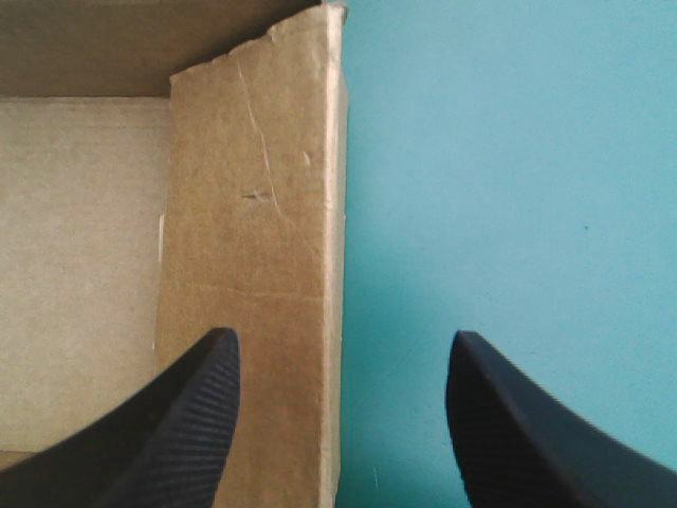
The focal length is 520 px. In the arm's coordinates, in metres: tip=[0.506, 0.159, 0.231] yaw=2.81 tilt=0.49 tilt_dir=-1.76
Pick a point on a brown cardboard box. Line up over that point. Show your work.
Brown cardboard box: pixel (144, 264)
Going straight down, the gripper lands at: (359, 328)
Error right in the picture ≈ -0.109 m
Error up in the picture ≈ 0.030 m
Picture right, in the arm's axes = (cos(yaw), sin(yaw)) = (cos(2.81), sin(2.81)) = (-0.946, 0.326)
Picture up, in the arm's axes = (-sin(yaw), cos(yaw)) = (-0.326, -0.946)
Move = error right × picture right + error up × picture up = -0.109 × (-0.946, 0.326) + 0.030 × (-0.326, -0.946) = (0.093, -0.064) m
New position = tip + move = (0.506, 0.159) + (0.093, -0.064) = (0.599, 0.095) m
Length of the move = √(0.093² + (-0.064)²) = 0.113 m
Lined up before the move (within 0.02 m)? 0.113 ≥ 0.02, so no
